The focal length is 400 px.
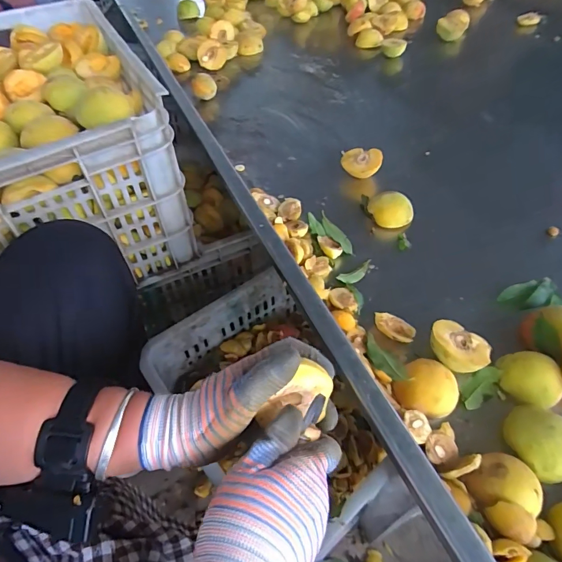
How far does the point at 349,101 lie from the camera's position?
810 mm

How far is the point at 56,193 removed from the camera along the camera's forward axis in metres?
0.478

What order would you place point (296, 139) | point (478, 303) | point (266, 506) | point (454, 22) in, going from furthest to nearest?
1. point (454, 22)
2. point (296, 139)
3. point (478, 303)
4. point (266, 506)

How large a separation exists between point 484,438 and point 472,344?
0.289 feet

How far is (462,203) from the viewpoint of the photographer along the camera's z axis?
590 millimetres

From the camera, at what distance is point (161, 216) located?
0.589 metres

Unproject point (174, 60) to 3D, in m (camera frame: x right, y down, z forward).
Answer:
(-0.238, -0.492, 0.888)

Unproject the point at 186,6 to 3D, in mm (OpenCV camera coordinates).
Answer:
(-263, -766, 1108)

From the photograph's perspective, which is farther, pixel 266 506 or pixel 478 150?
pixel 478 150

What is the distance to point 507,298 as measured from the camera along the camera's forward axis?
0.468 m

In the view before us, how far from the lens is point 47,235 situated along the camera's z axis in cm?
42.9

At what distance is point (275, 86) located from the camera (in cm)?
87.4

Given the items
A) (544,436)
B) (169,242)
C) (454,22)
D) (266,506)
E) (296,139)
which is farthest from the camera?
(454,22)

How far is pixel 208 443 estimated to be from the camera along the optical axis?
297 mm

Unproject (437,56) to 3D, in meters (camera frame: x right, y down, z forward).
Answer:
(0.376, -0.539, 0.952)

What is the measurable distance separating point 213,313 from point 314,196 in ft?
0.801

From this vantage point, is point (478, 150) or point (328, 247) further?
point (478, 150)

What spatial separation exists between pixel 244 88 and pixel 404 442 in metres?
0.770

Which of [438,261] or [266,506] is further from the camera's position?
[438,261]

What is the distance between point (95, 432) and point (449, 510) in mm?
263

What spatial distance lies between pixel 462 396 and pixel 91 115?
0.552 m

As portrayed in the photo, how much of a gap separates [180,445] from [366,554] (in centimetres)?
52.1

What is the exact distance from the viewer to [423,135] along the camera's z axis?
27.94 inches
